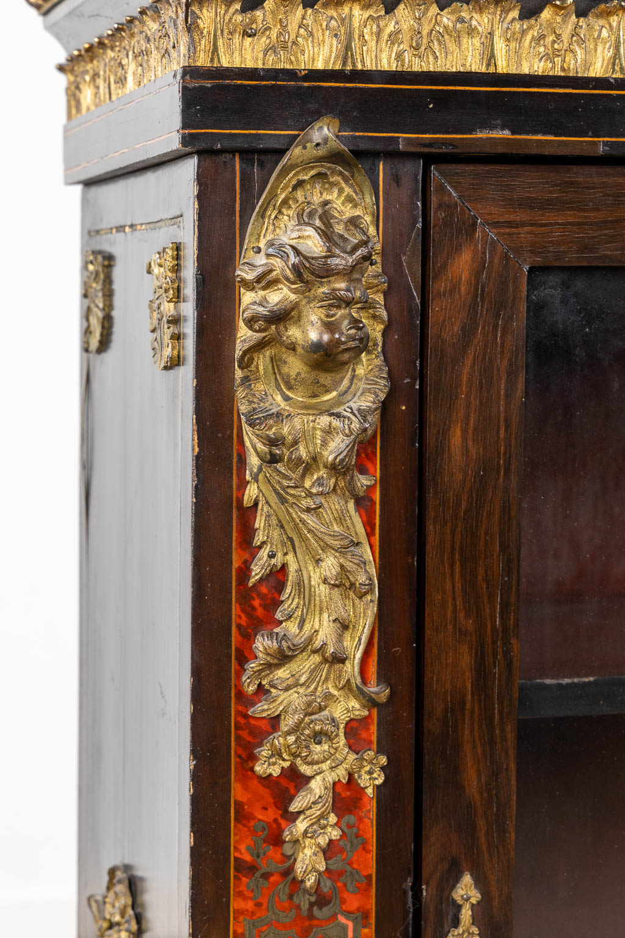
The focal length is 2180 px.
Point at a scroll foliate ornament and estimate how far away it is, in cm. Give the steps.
Location: (315, 467)
Endpoints: (315, 124), (315, 889)
Span in pixels = 889 - 124 = 765 px
Actual span ≈ 31.5 cm
Depth = focal length * actual span / span in pixels = 2180 * 31.5 / 765 = 89.8 cm
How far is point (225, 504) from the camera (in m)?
0.89
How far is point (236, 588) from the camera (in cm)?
89.7
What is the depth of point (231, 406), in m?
0.89
